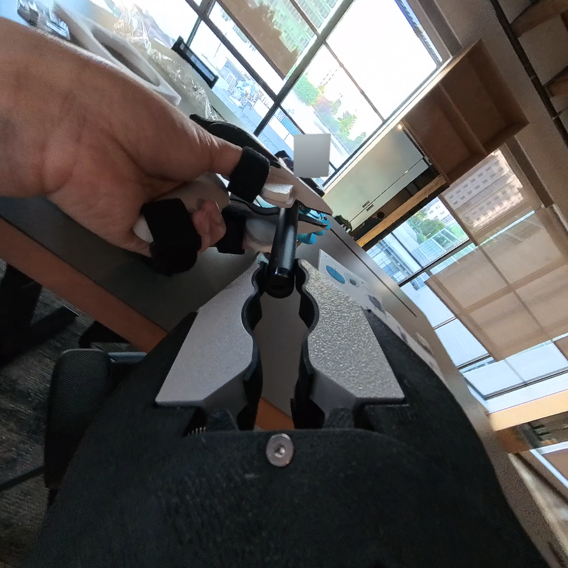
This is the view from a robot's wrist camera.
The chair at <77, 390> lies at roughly 42.9cm from the camera.
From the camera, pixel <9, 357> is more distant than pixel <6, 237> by 74.4cm.
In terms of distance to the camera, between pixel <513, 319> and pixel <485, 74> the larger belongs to pixel <513, 319>.
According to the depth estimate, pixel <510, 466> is 49.1cm from the camera.
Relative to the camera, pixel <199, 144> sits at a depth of 12.9cm.
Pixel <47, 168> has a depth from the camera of 9.1cm.
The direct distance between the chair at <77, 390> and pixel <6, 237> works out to 42.9cm.
